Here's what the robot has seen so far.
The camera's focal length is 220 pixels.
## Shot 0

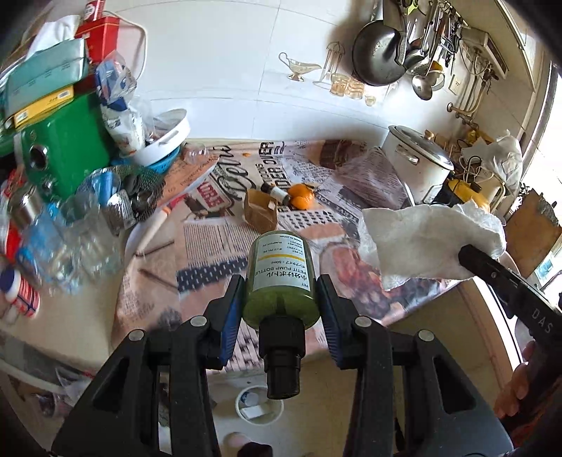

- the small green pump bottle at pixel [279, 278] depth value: 101 mm
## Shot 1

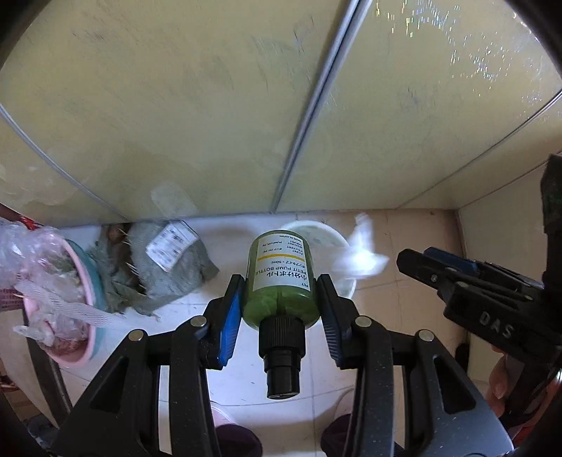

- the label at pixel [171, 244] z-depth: 425 mm
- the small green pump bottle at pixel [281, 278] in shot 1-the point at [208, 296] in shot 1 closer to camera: the small green pump bottle at pixel [281, 278] in shot 1
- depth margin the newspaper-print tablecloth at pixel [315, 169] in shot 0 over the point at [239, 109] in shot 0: 99 mm
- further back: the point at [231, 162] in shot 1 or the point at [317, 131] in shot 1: the point at [231, 162] in shot 1
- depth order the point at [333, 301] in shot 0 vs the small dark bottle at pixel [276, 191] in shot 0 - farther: the small dark bottle at pixel [276, 191] in shot 0
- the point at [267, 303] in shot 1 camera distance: 95 mm
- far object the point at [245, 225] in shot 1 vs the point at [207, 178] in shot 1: the point at [245, 225] in shot 1
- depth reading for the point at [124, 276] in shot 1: 390 mm
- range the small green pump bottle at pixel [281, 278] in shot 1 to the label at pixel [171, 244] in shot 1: 403 mm
